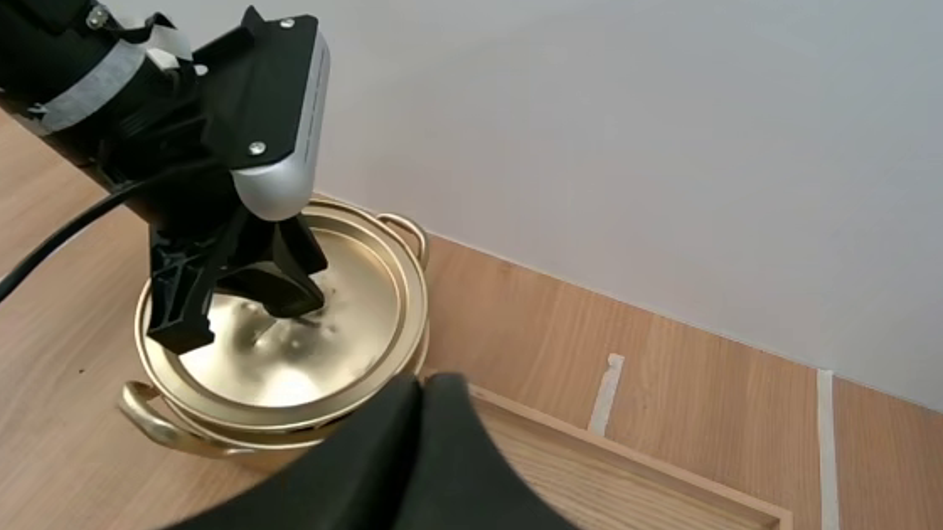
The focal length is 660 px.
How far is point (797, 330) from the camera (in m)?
0.510
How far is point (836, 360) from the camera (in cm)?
51.5
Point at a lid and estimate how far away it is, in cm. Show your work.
Position in the image: (270, 372)
Edges: (162, 391), (423, 258)
Apparent size = √((423 − 162)² + (391 − 258)²) = 293 px
Actual size ≈ 17.3 cm
Depth = focal length × actual size ÷ apparent size = 660 × 17.3 ÷ 293 = 39.0 cm
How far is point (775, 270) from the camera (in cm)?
48.3
